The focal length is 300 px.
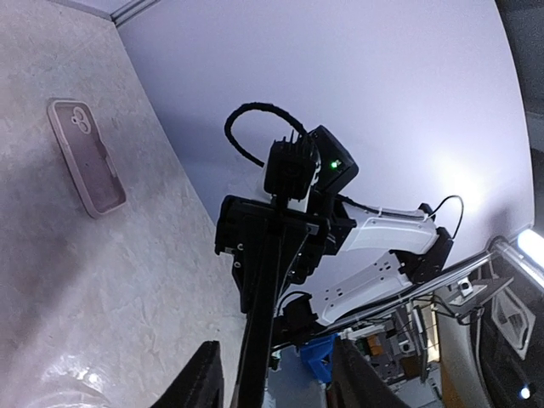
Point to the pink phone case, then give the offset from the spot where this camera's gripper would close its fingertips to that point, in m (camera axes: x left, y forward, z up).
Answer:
[86, 156], offset (0.227, 0.219, 0.109)

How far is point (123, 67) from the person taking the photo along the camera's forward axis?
49.1cm

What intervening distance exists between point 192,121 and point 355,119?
37.8 centimetres

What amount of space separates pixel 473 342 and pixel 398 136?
16.647 ft

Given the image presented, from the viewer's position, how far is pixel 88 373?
0.658 feet

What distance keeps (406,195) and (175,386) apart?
0.768 m

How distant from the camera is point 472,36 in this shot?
571 mm

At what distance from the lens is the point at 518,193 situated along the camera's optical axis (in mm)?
728

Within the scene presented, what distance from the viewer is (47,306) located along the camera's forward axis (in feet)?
0.633

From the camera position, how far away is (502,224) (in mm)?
767

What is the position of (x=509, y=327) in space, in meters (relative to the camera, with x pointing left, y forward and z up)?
(-3.197, 2.930, -1.662)

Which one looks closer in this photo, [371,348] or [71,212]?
[71,212]

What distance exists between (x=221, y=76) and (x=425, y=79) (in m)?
0.486

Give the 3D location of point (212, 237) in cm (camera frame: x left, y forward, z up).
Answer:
(12.9, 62.4, -7.0)

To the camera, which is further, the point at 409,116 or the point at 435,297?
the point at 435,297

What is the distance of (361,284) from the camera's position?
537mm

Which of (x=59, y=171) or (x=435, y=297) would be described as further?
(x=435, y=297)

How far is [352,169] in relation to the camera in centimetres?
32.9
